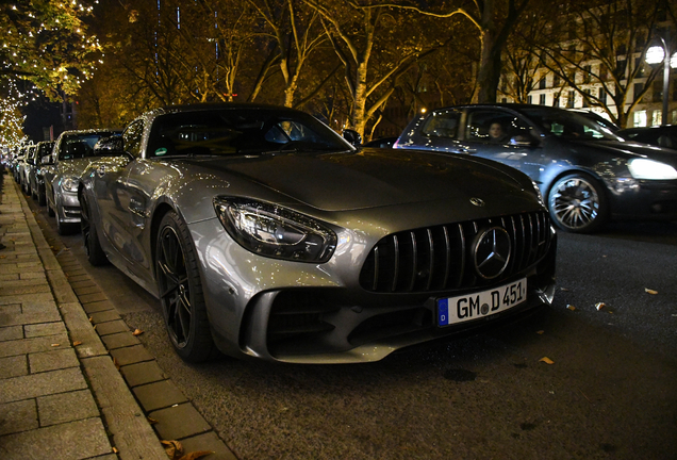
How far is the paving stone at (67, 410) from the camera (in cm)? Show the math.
Endpoints: (38, 412), (95, 403)
Real span: about 25.0 cm
Span in the image = sqrt((95 - 38)^2 + (412 - 403)^2) = 58 px
Focal length: about 610 px
Depth = focal length * real span / span in the image = 610 * 25.0 / 58 = 262.9 cm
